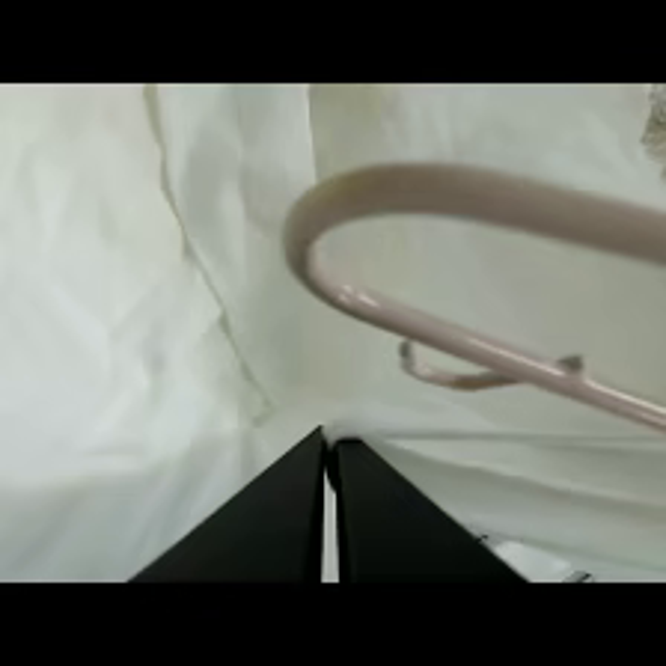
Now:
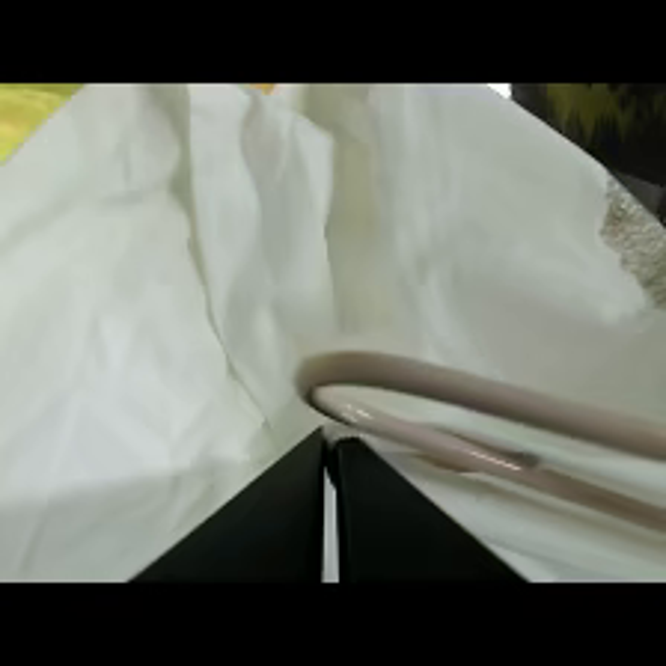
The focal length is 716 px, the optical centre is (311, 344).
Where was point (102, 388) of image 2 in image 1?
[37, 235]
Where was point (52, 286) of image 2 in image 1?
out of view
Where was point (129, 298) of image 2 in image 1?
[74, 130]
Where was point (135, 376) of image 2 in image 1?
[77, 227]
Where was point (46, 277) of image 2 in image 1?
out of view
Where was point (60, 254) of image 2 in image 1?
out of view
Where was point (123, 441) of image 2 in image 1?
[60, 305]
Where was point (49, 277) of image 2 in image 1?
out of view
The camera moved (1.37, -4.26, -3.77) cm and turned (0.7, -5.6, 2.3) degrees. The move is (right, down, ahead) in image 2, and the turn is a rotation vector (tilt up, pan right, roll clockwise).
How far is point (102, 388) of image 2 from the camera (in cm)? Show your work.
In image 1: (37, 235)
Lens distortion: small
Without the rotation = (37, 235) rotated by (-0.7, 5.6, -2.3) degrees = (111, 257)
Parallax in y = 257 - 388 = -131 px
Pixels from centre = 257 - 344 = -87 px
Depth = (focal length · move down - pixels from centre · move ahead) / parallax = (716 · (-4.26) - (-87) · (-3.77)) / (-131) = (-3050.16 - 327.99) / (-131) = -3378.15 / (-131) = 25.8 cm
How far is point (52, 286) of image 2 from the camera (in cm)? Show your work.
In image 1: out of view, so can't triangulate
Depth ≈ 24.2 cm
